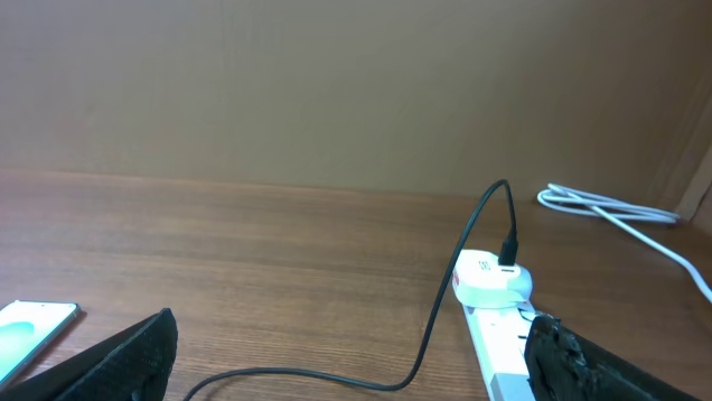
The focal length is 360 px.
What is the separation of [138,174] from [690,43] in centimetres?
89.7

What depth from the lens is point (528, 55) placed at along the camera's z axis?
1.764 feet

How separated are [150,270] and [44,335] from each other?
11.3 centimetres

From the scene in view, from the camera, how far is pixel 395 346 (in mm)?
328

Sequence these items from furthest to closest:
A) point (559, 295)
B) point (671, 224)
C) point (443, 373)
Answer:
point (671, 224), point (559, 295), point (443, 373)

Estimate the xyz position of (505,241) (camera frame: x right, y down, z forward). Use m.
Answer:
(0.142, 0.039, 0.346)

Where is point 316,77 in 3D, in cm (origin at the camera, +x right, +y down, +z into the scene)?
(-6.2, -19.0, 56.0)

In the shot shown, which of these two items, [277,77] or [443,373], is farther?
[277,77]

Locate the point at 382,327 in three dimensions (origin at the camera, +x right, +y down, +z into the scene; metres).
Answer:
(0.025, 0.122, 0.349)

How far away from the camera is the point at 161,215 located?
519 mm

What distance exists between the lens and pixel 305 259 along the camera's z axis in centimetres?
44.4

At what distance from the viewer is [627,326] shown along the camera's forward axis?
0.37 metres

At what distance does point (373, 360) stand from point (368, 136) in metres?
0.38

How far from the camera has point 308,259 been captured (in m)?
0.44

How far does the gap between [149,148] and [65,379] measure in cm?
64.9

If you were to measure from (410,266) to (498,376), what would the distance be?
17.9cm

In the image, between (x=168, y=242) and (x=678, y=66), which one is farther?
(x=678, y=66)

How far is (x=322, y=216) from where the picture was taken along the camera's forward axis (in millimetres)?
542

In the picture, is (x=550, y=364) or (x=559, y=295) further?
(x=559, y=295)

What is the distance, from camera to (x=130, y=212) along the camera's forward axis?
1.719 ft

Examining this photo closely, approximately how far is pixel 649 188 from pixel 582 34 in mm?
303

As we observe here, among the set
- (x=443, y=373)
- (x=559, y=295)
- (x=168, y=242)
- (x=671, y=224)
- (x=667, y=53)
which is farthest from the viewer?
(x=671, y=224)

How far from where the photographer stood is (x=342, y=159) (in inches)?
24.36
